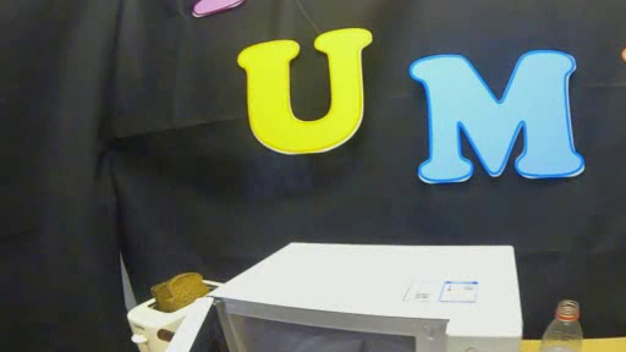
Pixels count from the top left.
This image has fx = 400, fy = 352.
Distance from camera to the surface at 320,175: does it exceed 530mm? yes
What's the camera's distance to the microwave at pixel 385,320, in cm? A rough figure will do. The depth is 39cm.
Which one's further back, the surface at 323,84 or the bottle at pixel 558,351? It would be the surface at 323,84.
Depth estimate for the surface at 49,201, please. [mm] It's 977mm away.
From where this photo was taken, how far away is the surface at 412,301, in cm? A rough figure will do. Roughly 42cm.
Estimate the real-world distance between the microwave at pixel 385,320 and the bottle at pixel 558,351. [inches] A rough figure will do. I get 10in.
